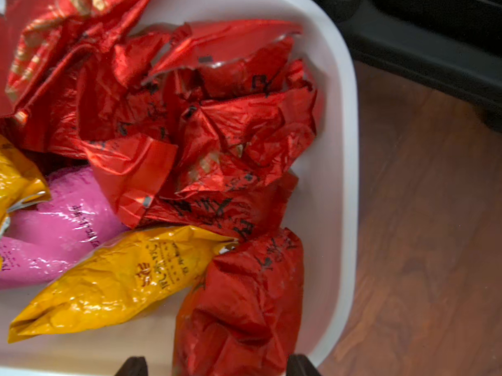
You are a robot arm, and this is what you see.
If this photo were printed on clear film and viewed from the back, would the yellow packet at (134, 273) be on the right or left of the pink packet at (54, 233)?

left

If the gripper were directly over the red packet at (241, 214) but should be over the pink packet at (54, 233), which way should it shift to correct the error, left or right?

left

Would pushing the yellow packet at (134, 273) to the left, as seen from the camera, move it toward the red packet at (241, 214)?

no

